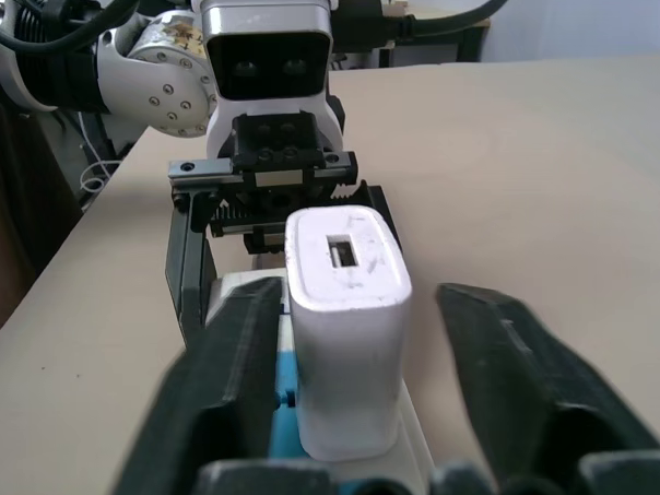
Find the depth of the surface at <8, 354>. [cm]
I'd estimate 18.3 centimetres.
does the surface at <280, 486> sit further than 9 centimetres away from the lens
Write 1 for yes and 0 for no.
0
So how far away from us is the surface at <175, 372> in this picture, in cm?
Its depth is about 6.3 centimetres.
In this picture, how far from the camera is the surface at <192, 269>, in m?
It's 0.145 metres away.
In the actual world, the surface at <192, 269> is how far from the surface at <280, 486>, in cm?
10.7 centimetres
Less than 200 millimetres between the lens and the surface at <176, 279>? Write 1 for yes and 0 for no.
1
